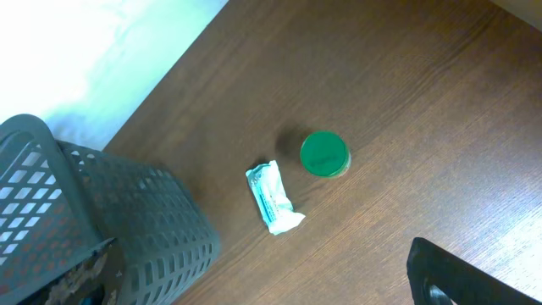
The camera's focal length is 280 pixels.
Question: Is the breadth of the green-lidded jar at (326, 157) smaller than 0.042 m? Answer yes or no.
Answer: no

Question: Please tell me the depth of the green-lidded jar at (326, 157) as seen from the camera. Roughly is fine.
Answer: 15 in

